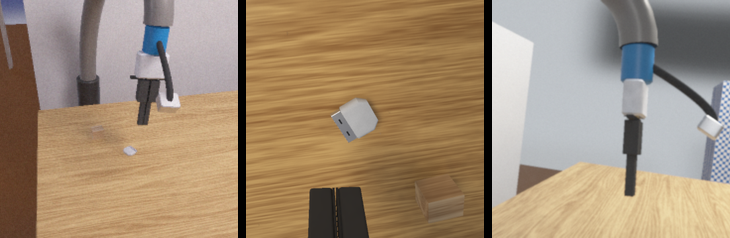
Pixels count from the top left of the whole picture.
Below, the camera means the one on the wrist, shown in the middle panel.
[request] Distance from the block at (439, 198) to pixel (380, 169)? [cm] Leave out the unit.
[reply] 5.4
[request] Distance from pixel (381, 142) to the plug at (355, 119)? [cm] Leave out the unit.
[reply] 4.0
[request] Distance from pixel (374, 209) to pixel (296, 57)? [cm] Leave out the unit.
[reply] 16.6
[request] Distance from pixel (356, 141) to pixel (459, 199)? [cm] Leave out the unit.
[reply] 10.2
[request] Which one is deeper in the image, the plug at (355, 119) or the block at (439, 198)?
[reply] block
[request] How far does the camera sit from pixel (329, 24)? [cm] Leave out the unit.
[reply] 18.8
